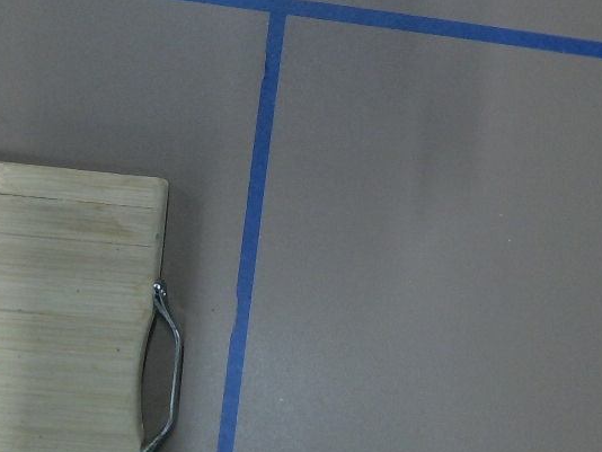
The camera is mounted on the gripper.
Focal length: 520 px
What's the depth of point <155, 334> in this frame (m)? 0.33 m, roughly.
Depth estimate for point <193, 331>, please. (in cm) The camera is 33 cm from point <193, 331>.
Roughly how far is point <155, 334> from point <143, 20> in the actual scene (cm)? Approximately 20 cm.
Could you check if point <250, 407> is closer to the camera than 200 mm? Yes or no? No.
